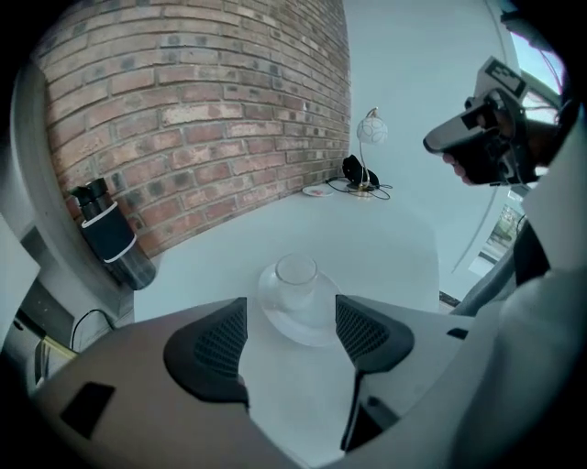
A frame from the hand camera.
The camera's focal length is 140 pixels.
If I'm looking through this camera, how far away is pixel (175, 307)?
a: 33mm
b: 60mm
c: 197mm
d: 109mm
c
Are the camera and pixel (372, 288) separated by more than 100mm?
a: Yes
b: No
a
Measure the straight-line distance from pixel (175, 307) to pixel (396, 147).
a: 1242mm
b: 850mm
a
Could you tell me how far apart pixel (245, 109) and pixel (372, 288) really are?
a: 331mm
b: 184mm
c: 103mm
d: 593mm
d
